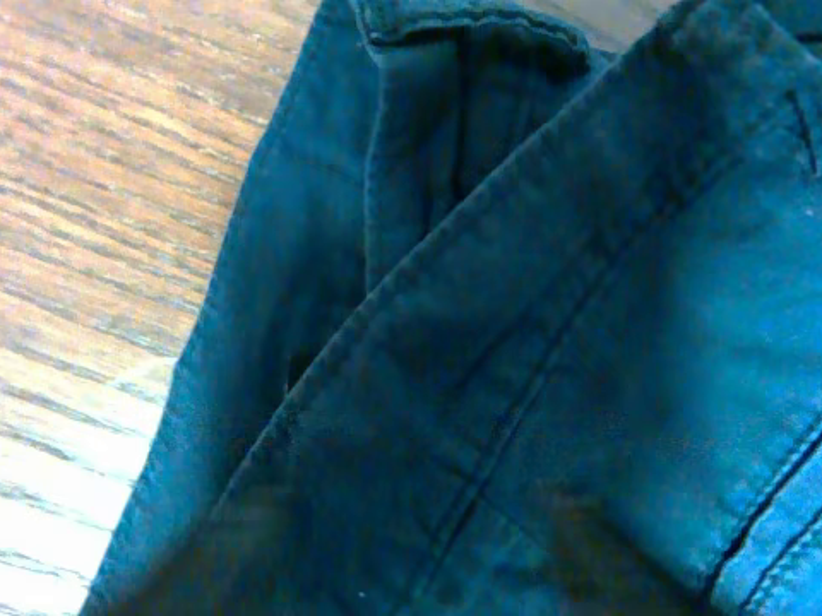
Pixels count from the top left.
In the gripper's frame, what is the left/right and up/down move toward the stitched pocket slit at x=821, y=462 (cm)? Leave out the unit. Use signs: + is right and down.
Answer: 10.5, 2.5
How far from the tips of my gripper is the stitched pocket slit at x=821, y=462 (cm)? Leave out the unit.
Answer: 11.5
